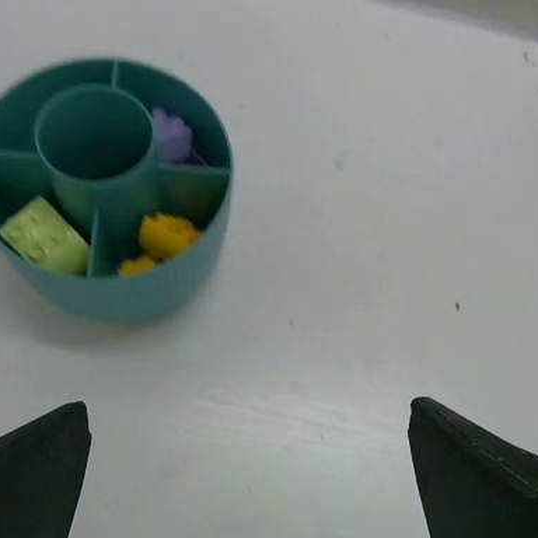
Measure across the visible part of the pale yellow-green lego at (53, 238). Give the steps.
Actual span ≈ 2.9 cm
Endpoints: (31, 261), (68, 224)
Span in pixels = √((68 − 31)² + (261 − 224)²) = 52 px
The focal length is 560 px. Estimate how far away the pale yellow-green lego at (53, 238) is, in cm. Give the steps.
Distance from the camera = focal length × actual span ÷ span in pixels = 560 × 2.9 ÷ 52 = 31.2 cm
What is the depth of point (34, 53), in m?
0.44
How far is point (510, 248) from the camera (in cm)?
43.7
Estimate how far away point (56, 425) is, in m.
0.13
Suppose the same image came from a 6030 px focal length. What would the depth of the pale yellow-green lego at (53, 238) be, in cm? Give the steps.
Distance from the camera = focal length × actual span ÷ span in pixels = 6030 × 2.9 ÷ 52 = 336.3 cm
